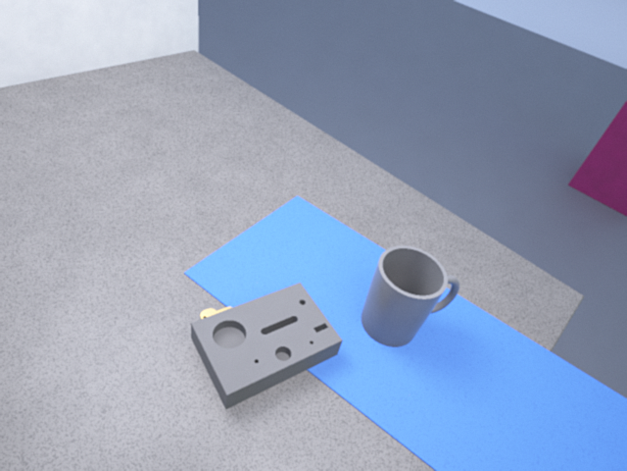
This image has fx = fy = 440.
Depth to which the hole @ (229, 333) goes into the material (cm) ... 1.3
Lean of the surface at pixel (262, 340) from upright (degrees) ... 90
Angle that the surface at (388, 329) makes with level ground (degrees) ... 87
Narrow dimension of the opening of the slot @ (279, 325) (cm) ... 0.9
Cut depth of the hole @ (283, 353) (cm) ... 1.2
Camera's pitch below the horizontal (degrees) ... 42
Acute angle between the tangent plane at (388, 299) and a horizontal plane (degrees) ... 89
